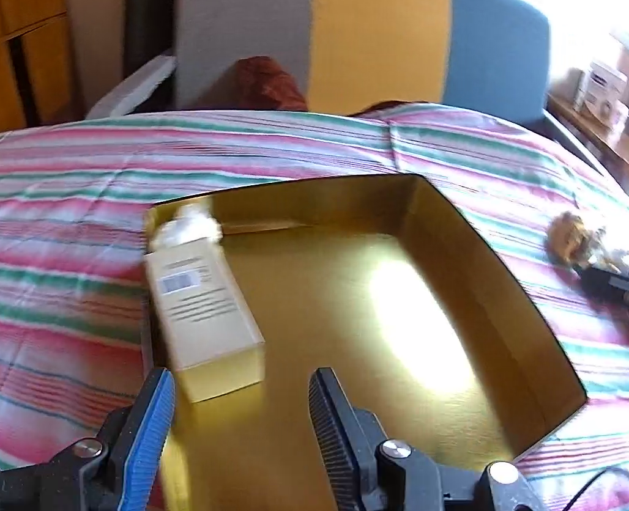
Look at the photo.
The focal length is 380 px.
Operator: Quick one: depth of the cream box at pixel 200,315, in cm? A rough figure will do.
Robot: around 22 centimetres
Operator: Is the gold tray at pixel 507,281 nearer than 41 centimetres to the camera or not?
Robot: yes
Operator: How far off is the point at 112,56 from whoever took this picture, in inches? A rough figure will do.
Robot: around 43 inches
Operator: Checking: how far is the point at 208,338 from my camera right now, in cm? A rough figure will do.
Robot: around 21 centimetres
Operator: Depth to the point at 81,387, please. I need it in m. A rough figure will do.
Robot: around 0.22 metres
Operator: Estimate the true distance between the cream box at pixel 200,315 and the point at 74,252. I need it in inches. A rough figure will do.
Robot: around 8 inches
